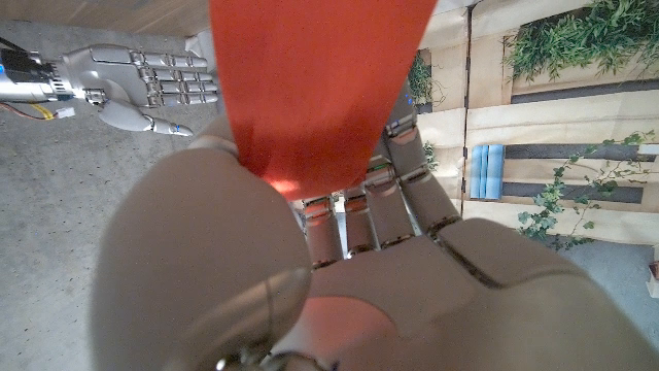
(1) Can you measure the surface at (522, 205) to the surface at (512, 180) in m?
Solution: 0.056 m
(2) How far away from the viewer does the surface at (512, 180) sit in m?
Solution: 0.518 m
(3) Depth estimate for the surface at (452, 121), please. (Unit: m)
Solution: 0.538 m
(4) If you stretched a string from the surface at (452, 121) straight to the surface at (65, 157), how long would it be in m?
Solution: 1.043 m
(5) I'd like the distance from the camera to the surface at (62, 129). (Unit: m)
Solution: 0.637 m
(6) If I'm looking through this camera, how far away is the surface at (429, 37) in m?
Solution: 0.496 m
